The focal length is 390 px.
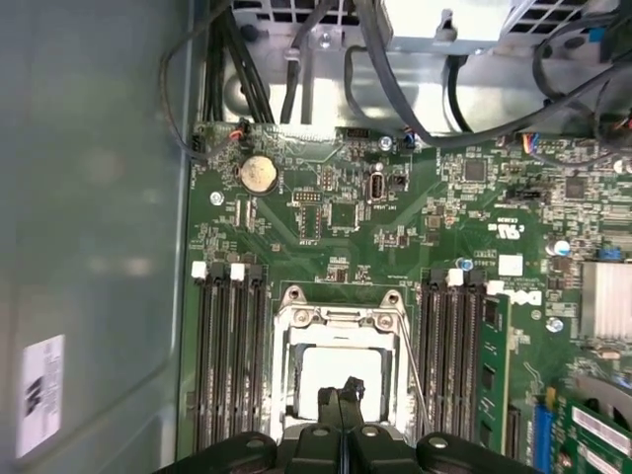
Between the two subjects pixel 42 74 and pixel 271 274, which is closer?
pixel 42 74

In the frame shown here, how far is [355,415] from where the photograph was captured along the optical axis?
128 mm

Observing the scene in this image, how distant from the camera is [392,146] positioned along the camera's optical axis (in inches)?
8.86

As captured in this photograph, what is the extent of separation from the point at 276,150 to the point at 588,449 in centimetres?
21.8

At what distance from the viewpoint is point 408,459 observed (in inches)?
3.72

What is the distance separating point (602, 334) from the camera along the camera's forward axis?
0.696ft

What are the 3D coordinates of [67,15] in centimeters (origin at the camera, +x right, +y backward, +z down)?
(-7.4, -11.6, -6.8)

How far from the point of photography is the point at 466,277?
0.210 metres

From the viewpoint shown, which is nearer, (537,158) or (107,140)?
(107,140)

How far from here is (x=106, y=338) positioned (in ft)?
0.482

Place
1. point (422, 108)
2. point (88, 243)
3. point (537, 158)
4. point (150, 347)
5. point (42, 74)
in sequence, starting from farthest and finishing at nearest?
point (422, 108), point (537, 158), point (150, 347), point (88, 243), point (42, 74)

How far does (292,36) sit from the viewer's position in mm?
243

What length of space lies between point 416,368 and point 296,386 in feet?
0.222

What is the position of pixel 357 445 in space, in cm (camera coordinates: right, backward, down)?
(1.1, -10.3, 5.4)

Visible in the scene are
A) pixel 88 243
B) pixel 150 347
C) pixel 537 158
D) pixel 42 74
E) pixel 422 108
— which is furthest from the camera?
pixel 422 108

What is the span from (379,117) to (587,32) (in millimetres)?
129

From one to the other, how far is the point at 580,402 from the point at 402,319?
9.5 cm

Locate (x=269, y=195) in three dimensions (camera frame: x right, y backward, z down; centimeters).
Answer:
(-2.6, -22.5, -2.7)

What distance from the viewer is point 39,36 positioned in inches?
4.15

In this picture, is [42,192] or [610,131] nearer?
[42,192]

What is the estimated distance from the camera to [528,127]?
0.758 feet

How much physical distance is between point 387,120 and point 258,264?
4.55 inches

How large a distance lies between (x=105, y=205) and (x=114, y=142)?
0.025 metres
